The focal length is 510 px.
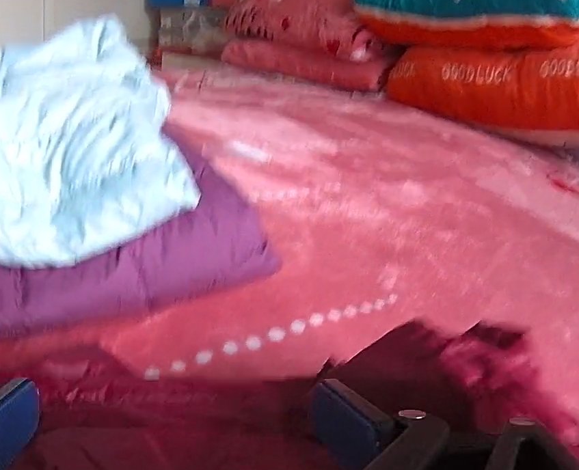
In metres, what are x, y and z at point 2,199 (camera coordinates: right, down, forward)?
(-0.121, -0.018, 0.193)

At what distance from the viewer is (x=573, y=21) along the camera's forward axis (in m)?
0.797

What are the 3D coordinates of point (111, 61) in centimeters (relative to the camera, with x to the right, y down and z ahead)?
(-12.0, -12.5, 33.1)

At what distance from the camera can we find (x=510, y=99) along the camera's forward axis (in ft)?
3.153

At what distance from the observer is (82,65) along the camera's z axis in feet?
1.052

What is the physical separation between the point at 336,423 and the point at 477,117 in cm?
104.2

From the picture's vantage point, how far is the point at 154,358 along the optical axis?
0.740 feet

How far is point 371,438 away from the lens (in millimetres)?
95

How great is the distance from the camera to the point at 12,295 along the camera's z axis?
195 mm

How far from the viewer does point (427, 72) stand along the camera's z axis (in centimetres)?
110.2

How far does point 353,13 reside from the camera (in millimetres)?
1242

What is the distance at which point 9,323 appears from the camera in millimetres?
191

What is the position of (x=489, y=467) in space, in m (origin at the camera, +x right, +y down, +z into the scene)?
(0.035, 0.037, 0.074)

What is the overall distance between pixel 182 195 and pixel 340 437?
17.3 centimetres
